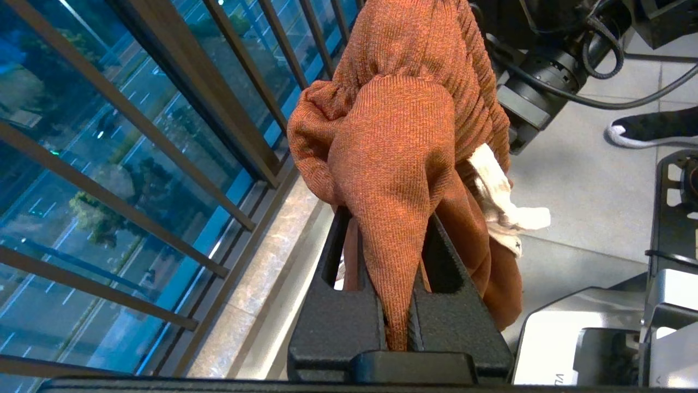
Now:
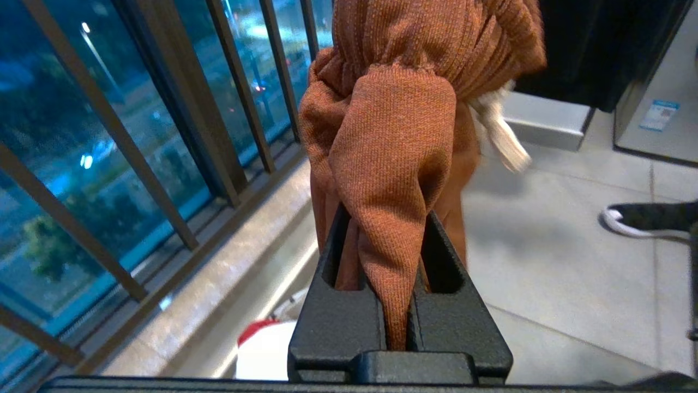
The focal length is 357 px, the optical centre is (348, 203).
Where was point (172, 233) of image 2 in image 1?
[229, 216]
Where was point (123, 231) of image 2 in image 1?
[198, 227]
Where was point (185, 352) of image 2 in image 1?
[266, 309]
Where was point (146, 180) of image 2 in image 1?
[208, 188]
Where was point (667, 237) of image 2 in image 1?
[671, 143]
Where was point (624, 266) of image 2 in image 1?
[626, 177]
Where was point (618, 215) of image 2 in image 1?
[622, 130]
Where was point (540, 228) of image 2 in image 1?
[547, 152]
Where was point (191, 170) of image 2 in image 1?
[234, 164]
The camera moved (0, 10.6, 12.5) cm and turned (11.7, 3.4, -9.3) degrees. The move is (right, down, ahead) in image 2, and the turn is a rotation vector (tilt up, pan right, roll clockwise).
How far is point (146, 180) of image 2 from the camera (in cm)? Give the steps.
In image 1: (208, 188)
Lens distortion: small
Without the rotation = (208, 188) rotated by (-11.7, -3.4, 9.3) degrees = (180, 237)
Shift in y = 237 − 180 = 57 px
Pixels from centre = 237 − 203 = 34 px
Depth = (focal length × move down − pixels from centre × move ahead) / shift = (357 × 10.6 − 34 × 12.5) / 57 = (3784.2 − 425) / 57 = 3359.2 / 57 = 58.9 cm
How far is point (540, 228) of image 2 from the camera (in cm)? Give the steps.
In image 1: (547, 152)
Lens distortion: small
Without the rotation = (547, 152) rotated by (-11.7, -3.4, 9.3) degrees = (520, 256)
Shift in y = 256 − 228 = 28 px
Pixels from centre = 256 − 203 = 53 px
Depth = (focal length × move down − pixels from centre × move ahead) / shift = (357 × 10.6 − 53 × 12.5) / 28 = (3784.2 − 662.5) / 28 = 3121.7 / 28 = 111.5 cm
